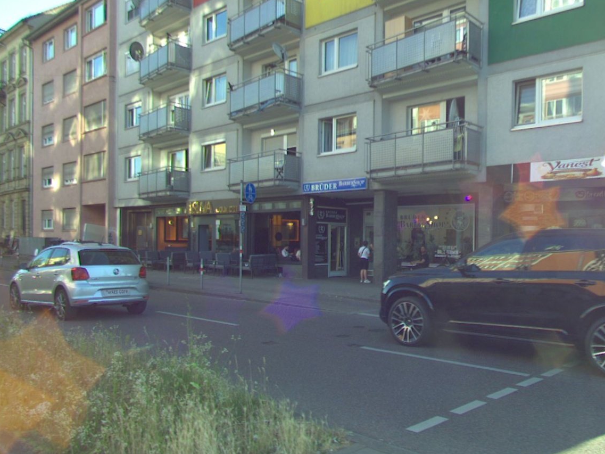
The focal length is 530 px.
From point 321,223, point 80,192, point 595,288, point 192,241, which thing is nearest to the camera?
point 595,288

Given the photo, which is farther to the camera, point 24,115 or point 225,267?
point 24,115

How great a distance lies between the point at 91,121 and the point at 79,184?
12.3 feet

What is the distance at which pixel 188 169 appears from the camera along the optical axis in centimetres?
2976

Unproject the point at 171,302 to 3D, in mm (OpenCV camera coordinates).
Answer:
(-3431, 1943, 14427)

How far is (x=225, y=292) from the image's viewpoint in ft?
53.6

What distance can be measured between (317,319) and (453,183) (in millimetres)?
6544

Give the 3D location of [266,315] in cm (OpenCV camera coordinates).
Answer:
(-76, 188, 1170)

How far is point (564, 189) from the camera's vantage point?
620 inches

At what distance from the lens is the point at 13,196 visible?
140 ft

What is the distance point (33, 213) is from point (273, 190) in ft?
87.6

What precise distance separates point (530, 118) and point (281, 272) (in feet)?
36.8

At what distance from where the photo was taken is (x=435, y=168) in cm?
1454

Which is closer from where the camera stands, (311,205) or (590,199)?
(590,199)

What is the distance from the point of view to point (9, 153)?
4390cm

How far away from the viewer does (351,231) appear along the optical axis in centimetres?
2164

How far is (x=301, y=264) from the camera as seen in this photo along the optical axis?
20.1 m

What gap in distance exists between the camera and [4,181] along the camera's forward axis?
152 feet

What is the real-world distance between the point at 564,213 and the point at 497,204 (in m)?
2.75

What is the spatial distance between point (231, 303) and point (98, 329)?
15.9 feet

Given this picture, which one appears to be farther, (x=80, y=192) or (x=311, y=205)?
(x=80, y=192)

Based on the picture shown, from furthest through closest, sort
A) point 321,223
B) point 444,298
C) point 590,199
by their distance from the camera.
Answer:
point 321,223 > point 590,199 > point 444,298

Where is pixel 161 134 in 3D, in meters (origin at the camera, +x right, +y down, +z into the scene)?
(-6.48, -4.18, 25.49)
